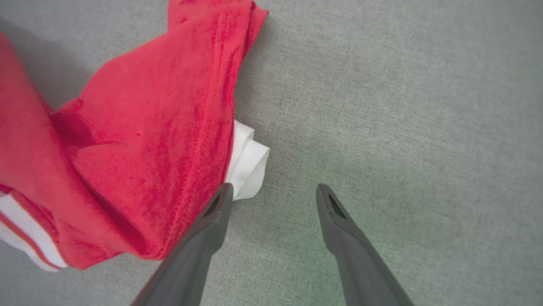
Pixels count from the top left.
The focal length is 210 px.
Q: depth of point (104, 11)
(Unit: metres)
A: Approximately 0.180 m.
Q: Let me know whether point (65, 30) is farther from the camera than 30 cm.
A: No.
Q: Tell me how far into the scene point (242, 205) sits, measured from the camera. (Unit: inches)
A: Approximately 5.8 in.
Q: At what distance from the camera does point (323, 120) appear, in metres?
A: Approximately 0.150 m.
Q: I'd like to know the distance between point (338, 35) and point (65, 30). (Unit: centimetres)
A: Approximately 24.0 cm.
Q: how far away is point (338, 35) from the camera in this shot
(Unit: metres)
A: Approximately 0.160 m.
